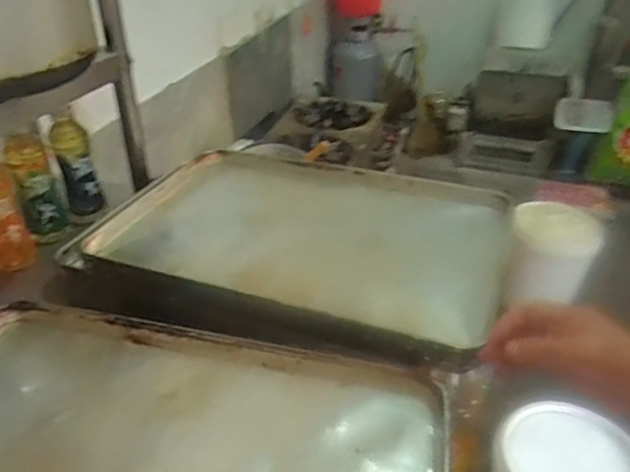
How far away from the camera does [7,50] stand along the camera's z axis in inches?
26.73

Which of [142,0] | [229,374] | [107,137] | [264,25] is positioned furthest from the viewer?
[264,25]

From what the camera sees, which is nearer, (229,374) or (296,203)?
(229,374)

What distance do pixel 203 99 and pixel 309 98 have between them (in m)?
0.82

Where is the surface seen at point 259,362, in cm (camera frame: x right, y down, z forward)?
(-6.9, 15.6, 65.0)

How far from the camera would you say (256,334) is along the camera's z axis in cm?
71.0

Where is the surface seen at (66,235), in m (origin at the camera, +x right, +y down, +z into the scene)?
(-0.459, -0.001, 0.976)

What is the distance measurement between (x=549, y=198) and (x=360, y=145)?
109.5cm

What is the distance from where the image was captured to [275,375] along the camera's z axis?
634 millimetres

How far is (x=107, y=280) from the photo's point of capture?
767 mm

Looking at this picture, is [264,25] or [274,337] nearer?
[274,337]

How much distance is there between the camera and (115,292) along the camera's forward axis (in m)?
0.78

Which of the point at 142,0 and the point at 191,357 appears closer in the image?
the point at 191,357

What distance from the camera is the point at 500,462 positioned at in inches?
40.33

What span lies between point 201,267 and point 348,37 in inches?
89.97

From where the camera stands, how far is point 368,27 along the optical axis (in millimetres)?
2605

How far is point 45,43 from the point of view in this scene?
28.22 inches

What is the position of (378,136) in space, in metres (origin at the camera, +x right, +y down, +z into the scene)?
(0.259, -0.406, 2.143)

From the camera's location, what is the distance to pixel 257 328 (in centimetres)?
70.3

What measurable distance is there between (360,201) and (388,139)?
138.3cm

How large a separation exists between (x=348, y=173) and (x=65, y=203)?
52.3cm

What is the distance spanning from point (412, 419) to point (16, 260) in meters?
0.70

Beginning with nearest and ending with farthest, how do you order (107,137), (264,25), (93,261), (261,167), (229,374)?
(229,374) → (93,261) → (261,167) → (107,137) → (264,25)
